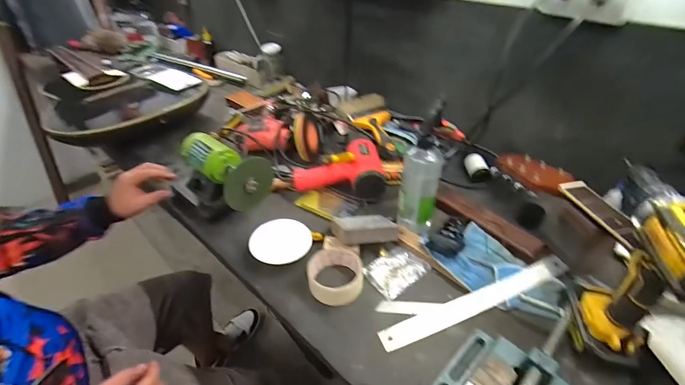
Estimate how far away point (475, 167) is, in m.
0.754
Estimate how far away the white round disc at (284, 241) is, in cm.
59.0
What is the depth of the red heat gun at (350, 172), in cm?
74.2
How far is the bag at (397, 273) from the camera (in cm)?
57.2
